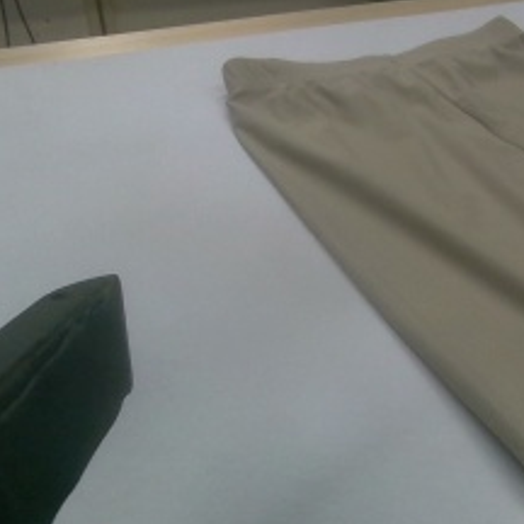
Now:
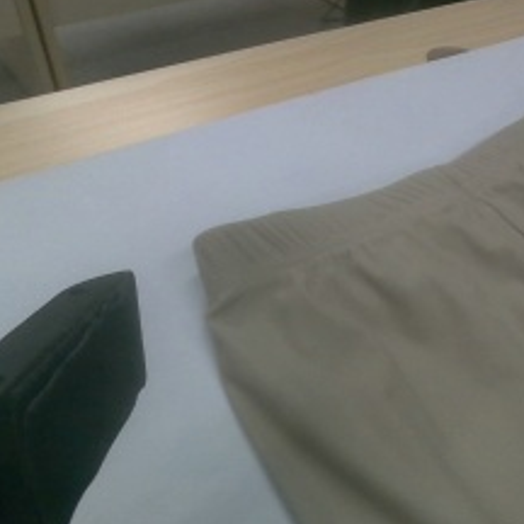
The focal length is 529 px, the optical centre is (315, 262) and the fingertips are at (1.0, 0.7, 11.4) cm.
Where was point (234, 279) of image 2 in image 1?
[245, 82]
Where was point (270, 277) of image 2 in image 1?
[266, 86]
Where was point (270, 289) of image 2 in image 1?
[265, 92]
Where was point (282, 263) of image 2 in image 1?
[274, 80]
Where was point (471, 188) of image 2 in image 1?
[402, 62]
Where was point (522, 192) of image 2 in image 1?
[435, 66]
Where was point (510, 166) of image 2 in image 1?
[431, 55]
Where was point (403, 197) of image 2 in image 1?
[355, 63]
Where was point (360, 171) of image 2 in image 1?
[332, 56]
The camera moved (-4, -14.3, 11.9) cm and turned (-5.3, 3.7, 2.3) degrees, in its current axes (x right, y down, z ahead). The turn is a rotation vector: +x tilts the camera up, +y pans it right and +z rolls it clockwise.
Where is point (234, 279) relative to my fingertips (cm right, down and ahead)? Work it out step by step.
Same point in image 1: (245, 82)
Lens distortion: small
Corrected for the turn = (245, 82) rotated by (5.3, -3.7, -2.3) degrees = (198, 27)
Parallax in y = 27 − 279 = -252 px
Pixels from centre = 27 − 262 = -235 px
Depth = (focal length × move down − pixels from centre × move ahead) ÷ parallax = (529 × (-14.3) − (-235) × 11.9) ÷ (-252) = (-7564.7 − (-2796.5)) ÷ (-252) = -4768.2 ÷ (-252) = 18.9 cm
Right of the camera = (x − centre x) × depth ÷ focal length = (234 − 315) × 18.9 ÷ 529 = -2.9 cm
Down from the camera = (y − centre y) × depth ÷ focal length = (279 − 262) × 18.9 ÷ 529 = 0.6 cm
From the fingertips = (right, down, depth) − fingertips = (-2.9, 0.6, 18.9) − (1.0, 0.7, 11.4) = (-3.9, -0.1, 7.5) cm
Between the fingers? no
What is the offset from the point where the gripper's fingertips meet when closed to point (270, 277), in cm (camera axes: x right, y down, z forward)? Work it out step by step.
Same point in image 1: (266, 86)
Lens distortion: small
Corrected for the turn = (266, 86) rotated by (5.3, -3.7, -2.3) degrees = (220, 31)
Parallax in y = 31 − 277 = -246 px
Pixels from centre = 31 − 262 = -231 px
Depth = (focal length × move down − pixels from centre × move ahead) ÷ parallax = (529 × (-14.3) − (-231) × 11.9) ÷ (-246) = (-7564.7 − (-2748.9)) ÷ (-246) = -4815.8 ÷ (-246) = 19.6 cm
Right of the camera = (x − centre x) × depth ÷ focal length = (270 − 315) × 19.6 ÷ 529 = -1.7 cm
Down from the camera = (y − centre y) × depth ÷ focal length = (277 − 262) × 19.6 ÷ 529 = 0.6 cm
From the fingertips = (right, down, depth) − fingertips = (-1.7, 0.6, 19.6) − (1.0, 0.7, 11.4) = (-2.7, -0.1, 8.2) cm
Between the fingers? no
